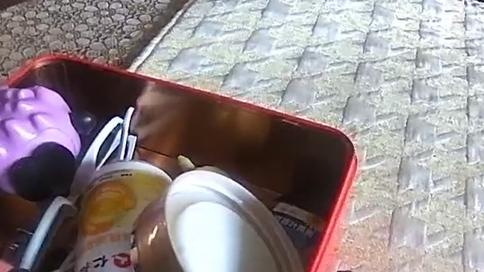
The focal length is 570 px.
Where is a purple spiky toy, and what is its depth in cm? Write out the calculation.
Pixel: (25, 140)
Endpoints: (23, 88), (23, 197)
Size in the image = 197 - 88 = 109 px
Actual size: about 5.1 cm
Depth = focal length * actual size / size in the image = 570 * 5.1 / 109 = 26.7 cm
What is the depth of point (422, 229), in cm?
28.8
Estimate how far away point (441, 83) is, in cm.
39.2
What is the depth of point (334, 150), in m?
0.256
